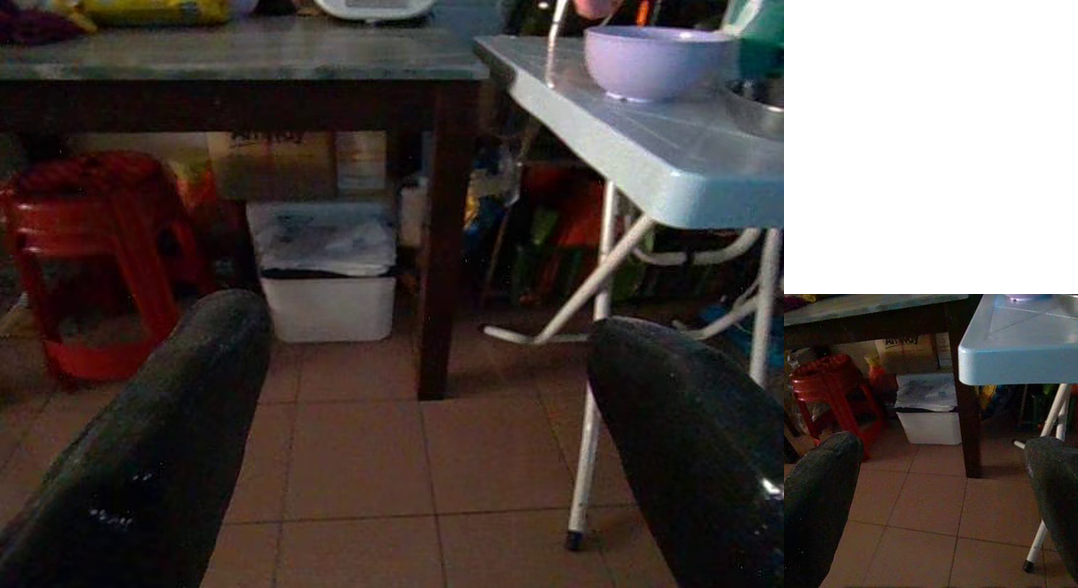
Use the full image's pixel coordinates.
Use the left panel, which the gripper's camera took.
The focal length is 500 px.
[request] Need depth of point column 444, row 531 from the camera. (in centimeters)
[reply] Point column 444, row 531 is at a depth of 86.8 centimeters.
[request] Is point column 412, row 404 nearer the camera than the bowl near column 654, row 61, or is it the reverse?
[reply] From the camera's viewpoint, the closer of point column 412, row 404 and the bowl near column 654, row 61 is the bowl near column 654, row 61.
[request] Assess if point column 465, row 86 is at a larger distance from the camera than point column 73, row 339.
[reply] No.
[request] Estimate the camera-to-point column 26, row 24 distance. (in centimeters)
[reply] The distance from the camera to point column 26, row 24 is 74.0 centimeters.
